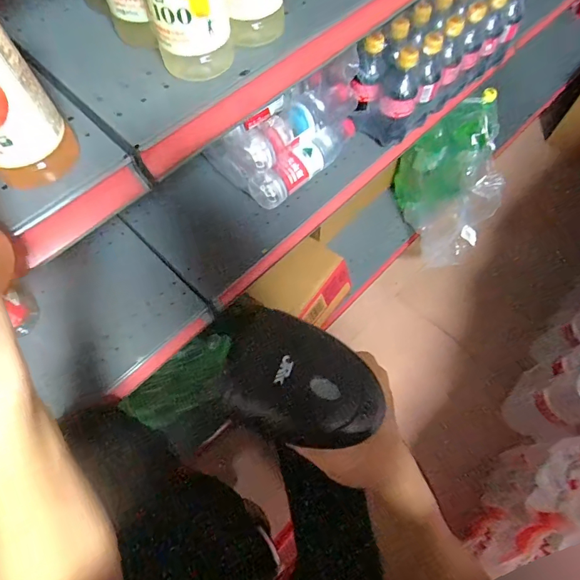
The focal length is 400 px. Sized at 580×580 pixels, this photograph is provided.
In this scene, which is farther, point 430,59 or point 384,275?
point 384,275

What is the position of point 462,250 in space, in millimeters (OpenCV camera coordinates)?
(472, -108, 1084)

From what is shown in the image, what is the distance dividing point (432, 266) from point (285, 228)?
0.644m

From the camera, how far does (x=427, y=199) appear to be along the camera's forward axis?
3.439 ft

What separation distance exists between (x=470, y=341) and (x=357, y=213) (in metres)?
0.545

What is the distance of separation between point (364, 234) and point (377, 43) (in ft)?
2.040

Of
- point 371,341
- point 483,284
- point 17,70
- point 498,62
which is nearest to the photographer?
point 17,70

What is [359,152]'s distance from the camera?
2.442 ft

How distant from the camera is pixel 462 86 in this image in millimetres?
803

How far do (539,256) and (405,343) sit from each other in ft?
1.537

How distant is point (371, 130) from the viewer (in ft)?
2.406

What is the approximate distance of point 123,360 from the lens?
670 mm

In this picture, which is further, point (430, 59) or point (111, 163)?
point (430, 59)

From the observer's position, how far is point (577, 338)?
99.6 centimetres

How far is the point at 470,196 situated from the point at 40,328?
88.4 centimetres

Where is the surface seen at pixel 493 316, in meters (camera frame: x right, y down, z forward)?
(0.621, 0.082, 1.203)

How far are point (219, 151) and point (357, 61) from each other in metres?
0.257

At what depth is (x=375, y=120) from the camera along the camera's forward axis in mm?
722

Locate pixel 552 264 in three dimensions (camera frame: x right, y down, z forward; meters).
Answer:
(0.668, -0.065, 1.002)

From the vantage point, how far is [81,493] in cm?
28.7

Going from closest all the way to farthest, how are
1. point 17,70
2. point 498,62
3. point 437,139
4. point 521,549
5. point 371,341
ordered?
1. point 17,70
2. point 521,549
3. point 498,62
4. point 437,139
5. point 371,341

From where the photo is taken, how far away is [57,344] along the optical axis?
0.628 metres
